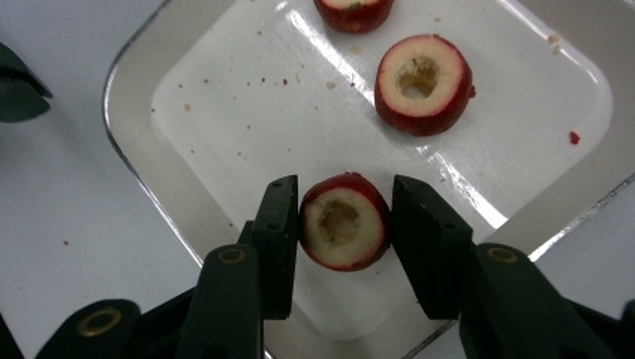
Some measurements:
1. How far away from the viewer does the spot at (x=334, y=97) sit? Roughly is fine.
roughly 12 cm
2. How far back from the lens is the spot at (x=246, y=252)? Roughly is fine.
roughly 7 cm
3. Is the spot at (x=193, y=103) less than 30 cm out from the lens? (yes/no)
yes
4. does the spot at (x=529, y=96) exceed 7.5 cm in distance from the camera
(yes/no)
yes
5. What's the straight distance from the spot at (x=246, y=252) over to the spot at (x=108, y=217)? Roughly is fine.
roughly 11 cm
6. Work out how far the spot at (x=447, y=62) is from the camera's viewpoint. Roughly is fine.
roughly 10 cm
